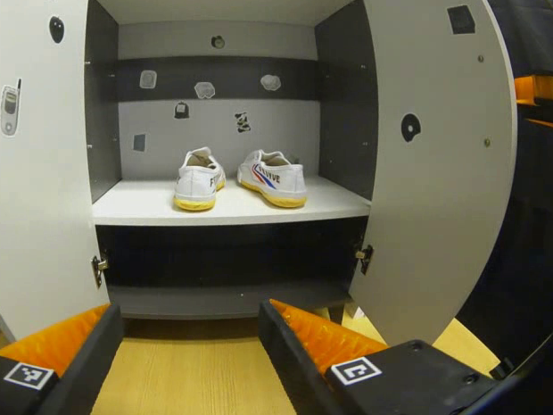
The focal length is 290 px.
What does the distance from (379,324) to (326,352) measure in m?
0.403

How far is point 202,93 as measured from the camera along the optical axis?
598 millimetres

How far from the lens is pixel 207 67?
57.8 centimetres

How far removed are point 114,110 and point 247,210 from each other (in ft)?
1.308

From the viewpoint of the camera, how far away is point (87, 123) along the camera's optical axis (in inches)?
14.45

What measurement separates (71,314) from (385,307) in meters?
0.464

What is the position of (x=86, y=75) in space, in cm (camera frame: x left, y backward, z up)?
(29.0, -33.3, 24.0)

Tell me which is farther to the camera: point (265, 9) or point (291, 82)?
point (291, 82)

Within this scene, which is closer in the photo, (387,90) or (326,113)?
(387,90)

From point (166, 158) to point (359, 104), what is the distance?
0.455m

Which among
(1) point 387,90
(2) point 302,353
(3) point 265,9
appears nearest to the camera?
(2) point 302,353

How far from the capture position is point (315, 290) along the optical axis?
1.804ft

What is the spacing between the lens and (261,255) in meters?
0.673

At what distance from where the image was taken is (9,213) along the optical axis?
0.161 meters

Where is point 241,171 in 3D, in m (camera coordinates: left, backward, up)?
(0.073, -0.596, 0.085)

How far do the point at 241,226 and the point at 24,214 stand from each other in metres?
0.545

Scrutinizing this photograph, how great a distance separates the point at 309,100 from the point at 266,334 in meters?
0.655

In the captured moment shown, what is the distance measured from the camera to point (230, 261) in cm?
63.3

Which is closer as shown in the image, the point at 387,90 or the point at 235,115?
the point at 387,90

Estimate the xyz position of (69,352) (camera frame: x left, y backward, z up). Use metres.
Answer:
(0.073, -0.078, -0.071)

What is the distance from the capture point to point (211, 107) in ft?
2.021

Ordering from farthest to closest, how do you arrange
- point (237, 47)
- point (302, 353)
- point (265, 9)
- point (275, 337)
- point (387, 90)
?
point (237, 47) → point (265, 9) → point (387, 90) → point (275, 337) → point (302, 353)

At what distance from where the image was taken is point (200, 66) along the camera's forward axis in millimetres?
573
